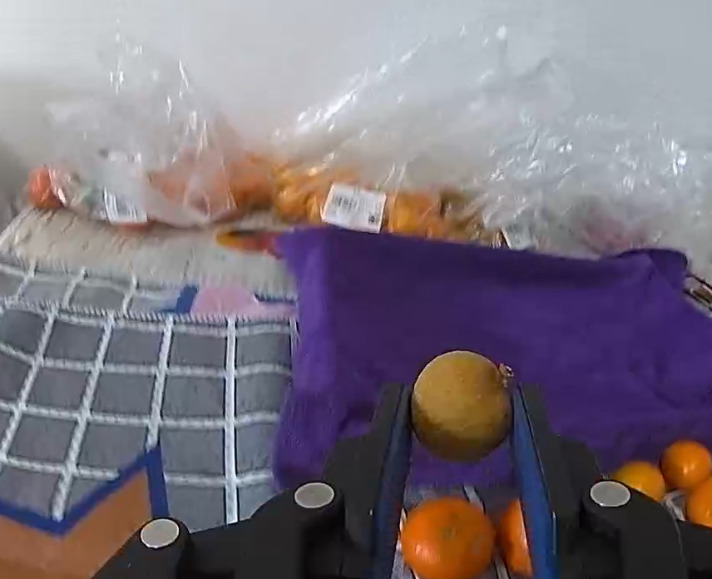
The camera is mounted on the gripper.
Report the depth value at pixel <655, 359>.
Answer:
37.0 centimeters.
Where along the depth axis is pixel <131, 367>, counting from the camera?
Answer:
28.6 centimeters.
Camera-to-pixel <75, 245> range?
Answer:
37.5 centimeters.
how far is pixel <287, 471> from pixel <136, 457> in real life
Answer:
8.1 centimeters.
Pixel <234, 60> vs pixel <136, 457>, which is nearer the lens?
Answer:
Pixel <136, 457>.
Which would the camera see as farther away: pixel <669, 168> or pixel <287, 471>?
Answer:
Pixel <669, 168>.
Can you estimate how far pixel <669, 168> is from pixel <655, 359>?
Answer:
16.4 centimeters.
